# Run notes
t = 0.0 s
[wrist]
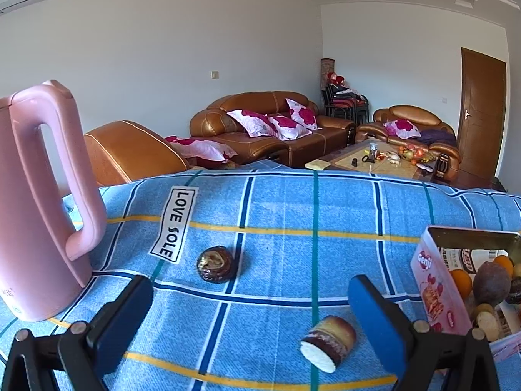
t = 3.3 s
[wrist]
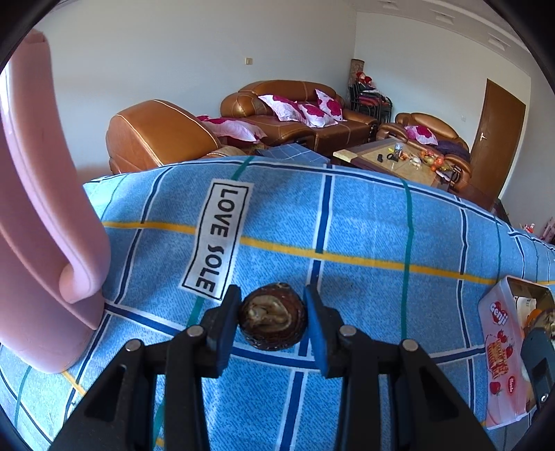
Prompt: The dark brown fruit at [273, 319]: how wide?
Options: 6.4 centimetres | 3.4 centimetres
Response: 3.4 centimetres

